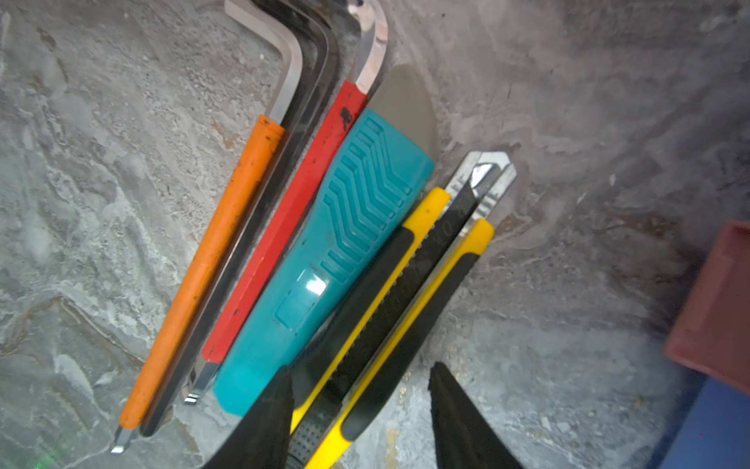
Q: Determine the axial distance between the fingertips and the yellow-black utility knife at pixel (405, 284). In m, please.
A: 0.015 meters.
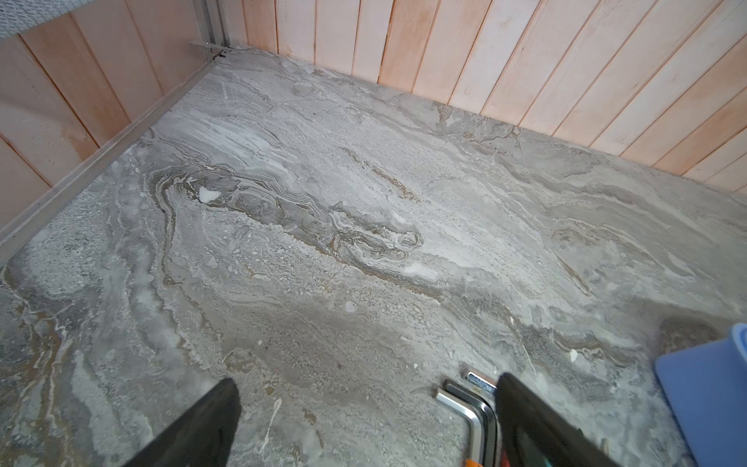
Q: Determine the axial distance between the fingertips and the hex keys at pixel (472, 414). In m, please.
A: 0.062 meters.
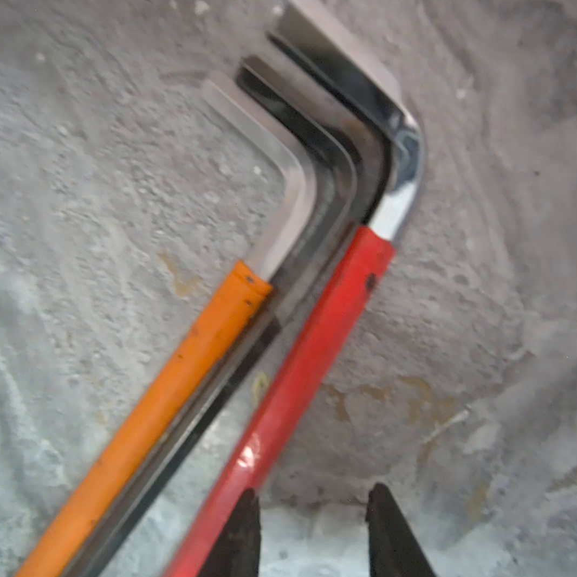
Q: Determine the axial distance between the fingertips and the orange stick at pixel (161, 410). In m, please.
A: 0.014 meters.
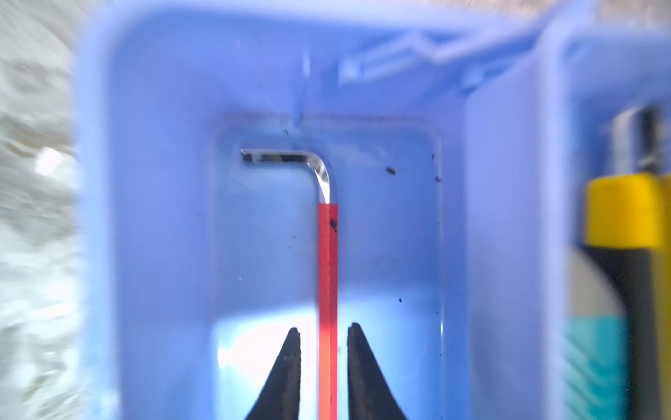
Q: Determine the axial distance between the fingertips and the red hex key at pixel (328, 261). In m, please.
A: 0.043 meters.
